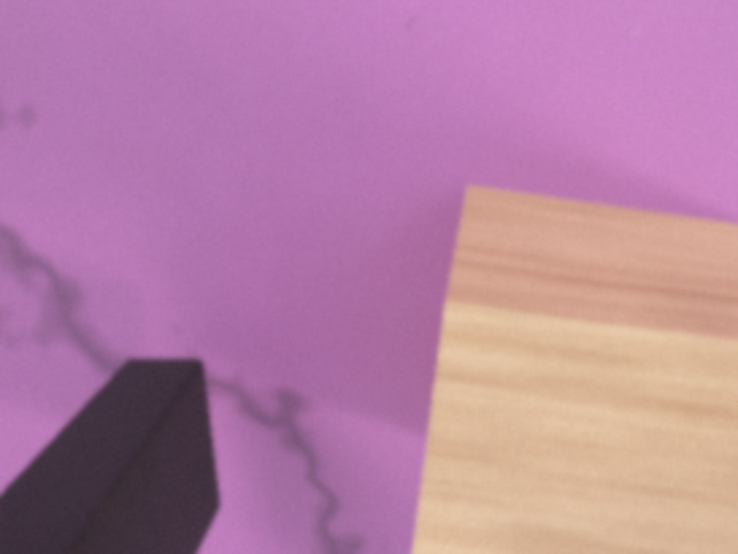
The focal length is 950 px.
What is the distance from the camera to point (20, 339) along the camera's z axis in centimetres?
13.9

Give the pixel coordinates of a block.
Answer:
[617, 433]

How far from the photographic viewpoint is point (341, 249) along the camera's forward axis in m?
0.13

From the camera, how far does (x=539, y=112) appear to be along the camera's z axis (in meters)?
0.12

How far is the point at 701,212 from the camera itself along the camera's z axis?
11.8 centimetres

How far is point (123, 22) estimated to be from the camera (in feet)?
0.40
